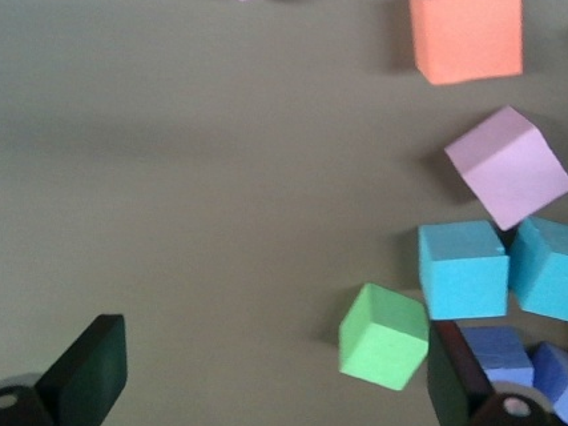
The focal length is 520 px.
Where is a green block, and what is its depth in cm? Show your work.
Location: (386, 336)
Edges: (369, 381), (398, 293)
Size in pixels = sqrt((398 - 369)**2 + (381 - 293)**2) = 93 px
Physical size ~ 8.2 cm
Distance from the camera = focal length * physical size / size in pixels = 520 * 8.2 / 93 = 45.8 cm
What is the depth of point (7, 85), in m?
0.434
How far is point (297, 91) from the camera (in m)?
0.427
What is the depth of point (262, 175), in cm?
45.5
